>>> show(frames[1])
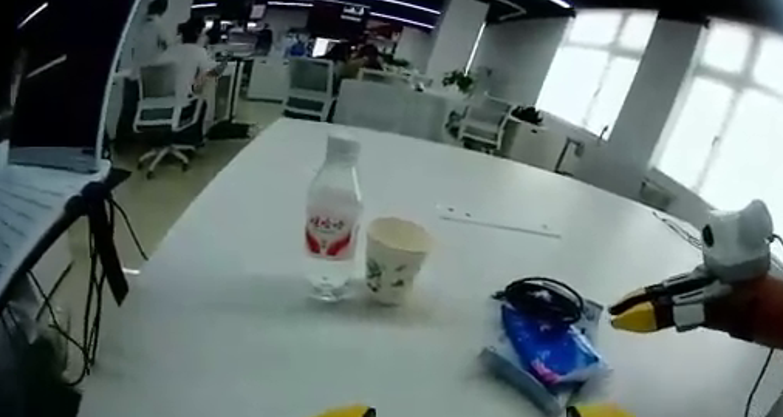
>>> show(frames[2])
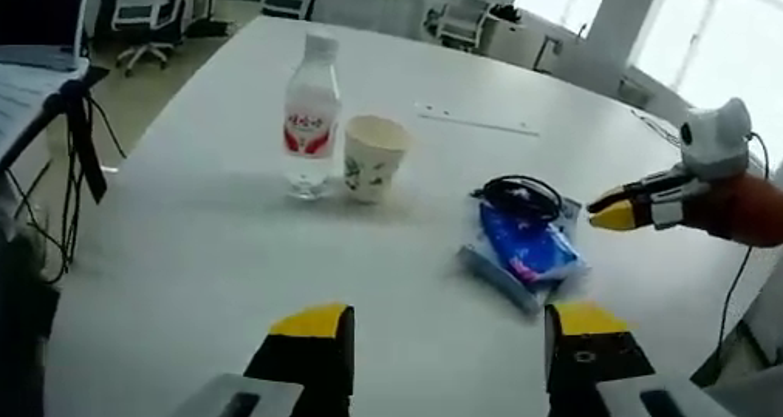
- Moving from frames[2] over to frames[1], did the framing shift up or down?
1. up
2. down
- 1
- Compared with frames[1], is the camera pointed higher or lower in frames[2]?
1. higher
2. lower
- 2
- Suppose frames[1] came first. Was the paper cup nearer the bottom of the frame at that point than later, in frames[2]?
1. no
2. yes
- 2
